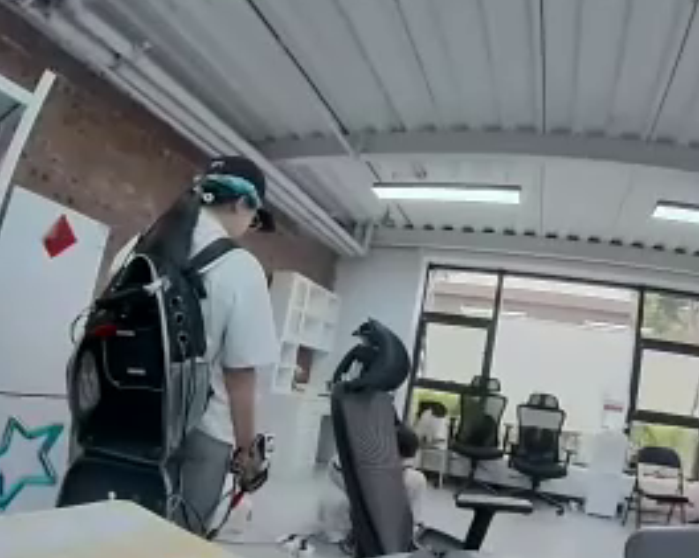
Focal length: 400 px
1. Point (x=583, y=218) is how far from the camera?
roughly 11 ft
2. Point (x=528, y=294) is how far from the camera?
roughly 13 ft
3. Point (x=218, y=35) is how far from the camera?
roughly 8 ft
4. Point (x=477, y=466) is how far from the camera?
roughly 12 ft
5. Point (x=599, y=48) is how far from the camera?
roughly 6 ft
6. Point (x=676, y=181) is how far from the camera?
roughly 8 ft
7. depth of point (x=173, y=353)
roughly 3 ft
8. Find the real distance, not the image one, between point (x=583, y=218) and point (x=218, y=35).
roughly 11 ft
